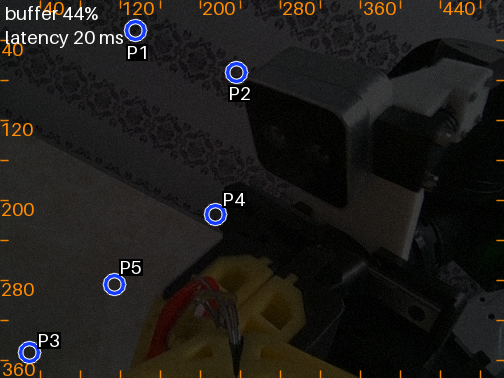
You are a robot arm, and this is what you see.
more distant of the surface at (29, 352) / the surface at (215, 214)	the surface at (215, 214)
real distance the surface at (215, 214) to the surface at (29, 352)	44.0 cm
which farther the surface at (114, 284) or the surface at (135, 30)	the surface at (135, 30)
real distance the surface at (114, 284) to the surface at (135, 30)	40.6 cm
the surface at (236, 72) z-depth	65.4 cm
